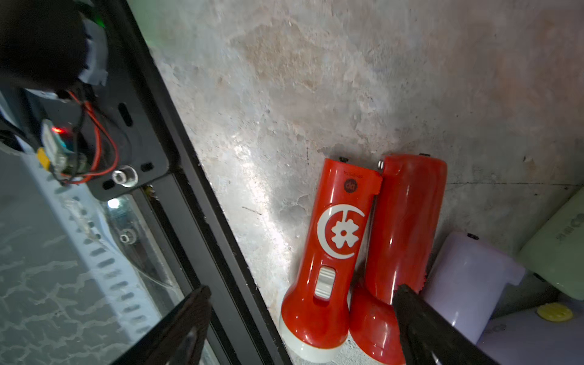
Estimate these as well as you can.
The horizontal offset in the image from the tool tip to the plain red flashlight at (404, 227) is 63 mm to the right.
Relative to my fingers, the crescent-marked red flashlight at (331, 252) is on my right.
Depth-wise, along the approach, the crescent-marked red flashlight at (331, 252) lies in front of the fingers by 34 mm.
